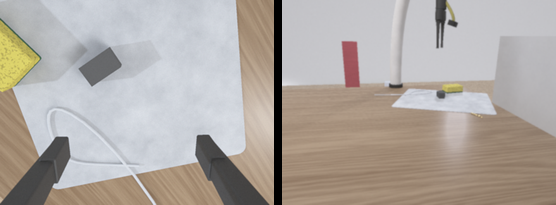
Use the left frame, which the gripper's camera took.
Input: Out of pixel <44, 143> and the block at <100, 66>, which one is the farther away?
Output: pixel <44, 143>
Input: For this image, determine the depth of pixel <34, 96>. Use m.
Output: 0.362 m
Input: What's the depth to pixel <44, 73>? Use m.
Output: 0.351 m
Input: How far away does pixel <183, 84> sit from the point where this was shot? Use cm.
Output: 36.3 cm
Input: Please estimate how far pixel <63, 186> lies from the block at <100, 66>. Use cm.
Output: 24.3 cm
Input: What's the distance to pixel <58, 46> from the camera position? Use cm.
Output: 34.0 cm
